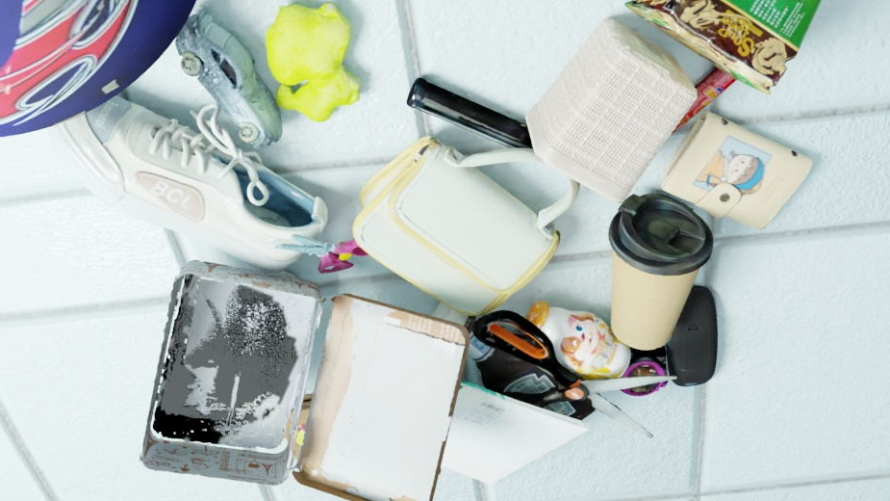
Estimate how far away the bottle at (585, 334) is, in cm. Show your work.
Edges: (543, 300), (612, 377)
Real size parallel to the image plane: about 10.2 cm
Size in the image = sqrt((612 - 543)^2 + (377 - 300)^2) = 103 px
Focal length: about 880 px
Distance = focal length * real size / size in the image = 880 * 10.2 / 103 = 87.1 cm
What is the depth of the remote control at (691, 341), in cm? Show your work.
Edges: (695, 285), (694, 385)
Real size parallel to the image plane: about 10.3 cm
Size in the image = sqrt((695 - 694)^2 + (385 - 285)^2) = 100 px
Distance = focal length * real size / size in the image = 880 * 10.3 / 100 = 90.6 cm
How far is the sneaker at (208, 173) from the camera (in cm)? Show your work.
Edges: (59, 123), (323, 231)
Real size parallel to the image plane: about 23.7 cm
Size in the image = sqrt((323 - 59)^2 + (231 - 123)^2) = 285 px
Distance = focal length * real size / size in the image = 880 * 23.7 / 285 = 73.2 cm
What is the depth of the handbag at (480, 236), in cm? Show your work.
Edges: (386, 164), (546, 266)
Real size parallel to the image plane: about 16.7 cm
Size in the image = sqrt((546 - 386)^2 + (266 - 164)^2) = 190 px
Distance = focal length * real size / size in the image = 880 * 16.7 / 190 = 77.3 cm
